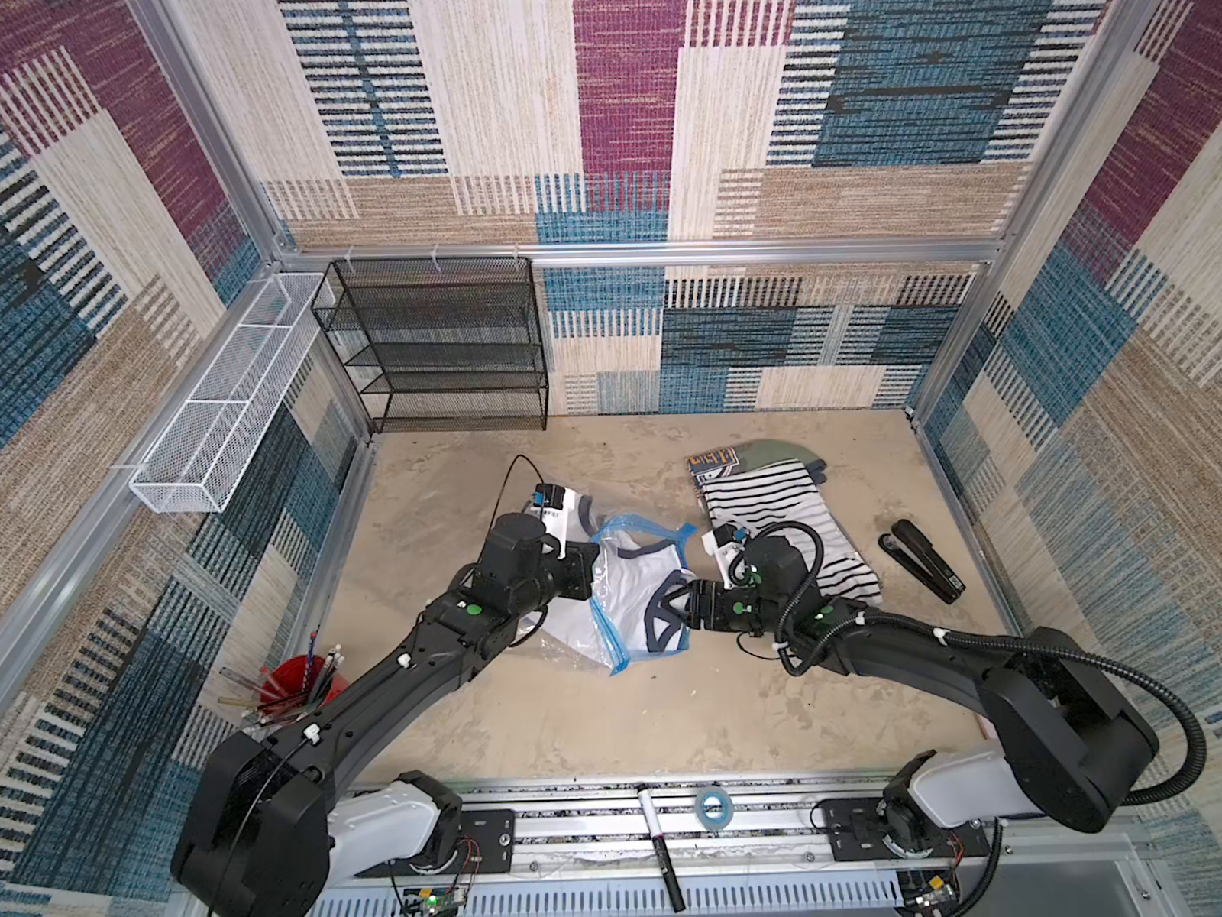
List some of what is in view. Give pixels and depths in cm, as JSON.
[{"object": "green folded garment", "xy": [745, 456], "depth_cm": 112.3}, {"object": "blue tape roll", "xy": [721, 820], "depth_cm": 76.0}, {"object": "black wire mesh shelf", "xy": [420, 344], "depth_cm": 111.8}, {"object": "black stapler", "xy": [905, 542], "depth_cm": 98.7}, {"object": "red pencil cup", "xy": [289, 687], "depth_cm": 78.4}, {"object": "white wire mesh basket", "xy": [210, 438], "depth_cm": 74.3}]
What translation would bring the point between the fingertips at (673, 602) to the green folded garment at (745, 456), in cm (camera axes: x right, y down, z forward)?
16.2, -22.6, 25.9
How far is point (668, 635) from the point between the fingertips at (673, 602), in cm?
5.2
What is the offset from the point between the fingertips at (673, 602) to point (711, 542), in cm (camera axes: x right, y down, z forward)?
5.1, -9.3, -3.8
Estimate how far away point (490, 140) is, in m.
0.830
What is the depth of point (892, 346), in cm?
114.5
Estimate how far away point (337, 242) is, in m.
0.950
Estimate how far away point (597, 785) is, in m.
0.818
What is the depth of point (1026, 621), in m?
0.957
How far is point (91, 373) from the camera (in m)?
0.623
